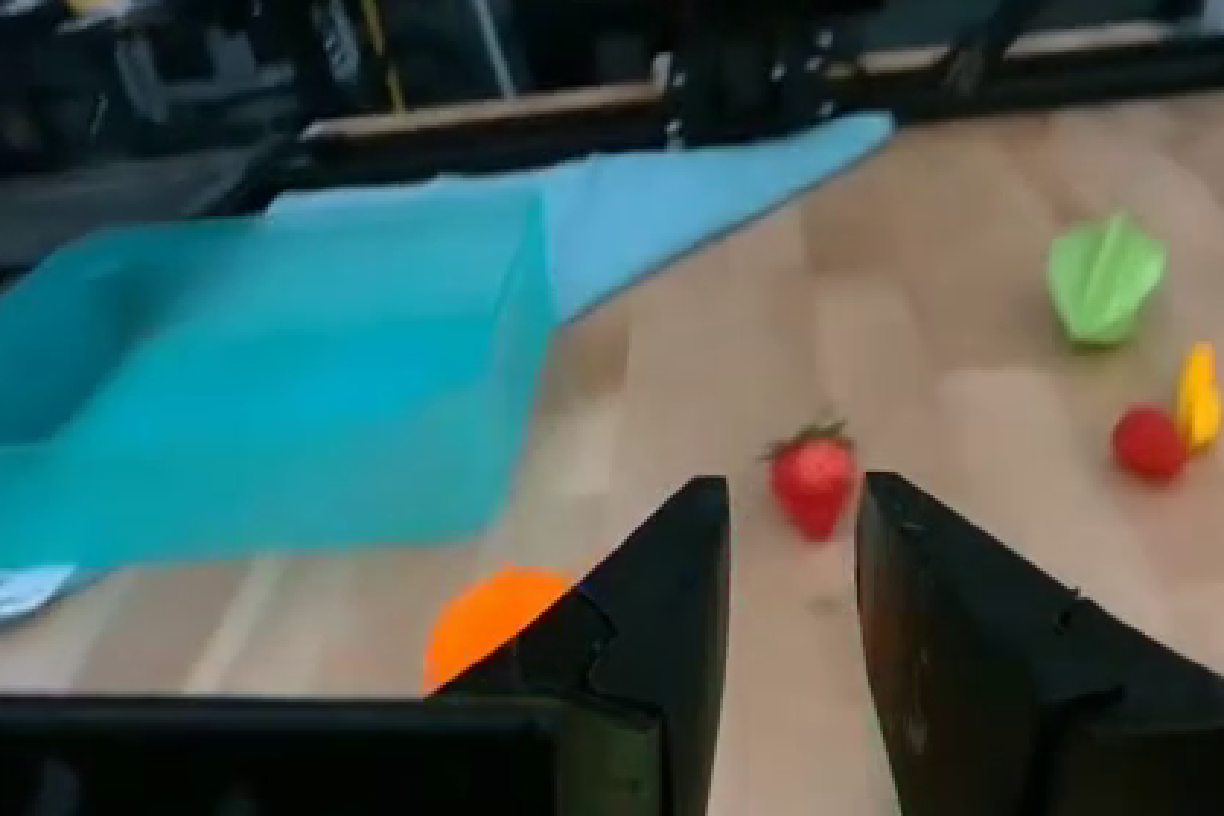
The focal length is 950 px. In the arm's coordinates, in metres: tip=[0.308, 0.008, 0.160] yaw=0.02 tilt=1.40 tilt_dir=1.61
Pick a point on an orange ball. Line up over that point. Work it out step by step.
Orange ball: at (491, 610)
Spot straight below the gripper: below the image
Offset right in the image ≈ -0.090 m
Offset up in the image ≈ 0.117 m
Image right, in the arm's axes = (cos(yaw), sin(yaw)) = (cos(0.02), sin(0.02)) = (1.000, 0.020)
Image up, in the arm's axes = (-sin(yaw), cos(yaw)) = (-0.020, 1.000)
Move = offset right × image right + offset up × image up = -0.090 × (1.000, 0.020) + 0.117 × (-0.020, 1.000) = (-0.092, 0.115) m
New position = tip + move = (0.308, 0.008) + (-0.092, 0.115) = (0.216, 0.123) m
Distance to move = √((-0.092)² + 0.115²) = 0.147 m
Lined up already (within 0.02 m)? 0.147 ≥ 0.02, so no
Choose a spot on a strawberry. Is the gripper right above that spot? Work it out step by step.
Strawberry: at (808, 461)
Spot straight below the gripper: below the image
Offset right in the image ≈ 0.009 m
Offset up in the image ≈ 0.187 m
Image right, in the arm's axes = (cos(yaw), sin(yaw)) = (cos(0.02), sin(0.02)) = (1.000, 0.020)
Image up, in the arm's axes = (-sin(yaw), cos(yaw)) = (-0.020, 1.000)
Move = offset right × image right + offset up × image up = 0.009 × (1.000, 0.020) + 0.187 × (-0.020, 1.000) = (0.005, 0.187) m
New position = tip + move = (0.308, 0.008) + (0.005, 0.187) = (0.313, 0.195) m
Distance to move = √(0.005² + 0.187²) = 0.187 m
Lined up (within 0.02 m)? 0.187 ≥ 0.02, so no
